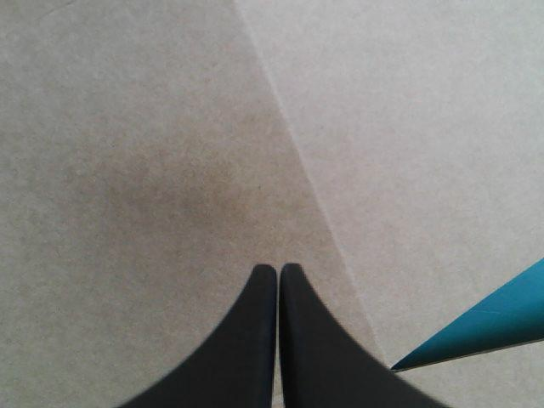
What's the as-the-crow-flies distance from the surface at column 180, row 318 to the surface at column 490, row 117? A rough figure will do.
6 inches
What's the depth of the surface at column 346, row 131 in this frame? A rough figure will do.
6 inches
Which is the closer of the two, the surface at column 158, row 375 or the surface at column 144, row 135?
the surface at column 144, row 135
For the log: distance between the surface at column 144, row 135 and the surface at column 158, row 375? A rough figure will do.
4 inches
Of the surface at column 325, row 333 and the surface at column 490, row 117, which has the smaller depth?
the surface at column 325, row 333
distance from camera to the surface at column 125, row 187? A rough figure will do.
6 inches
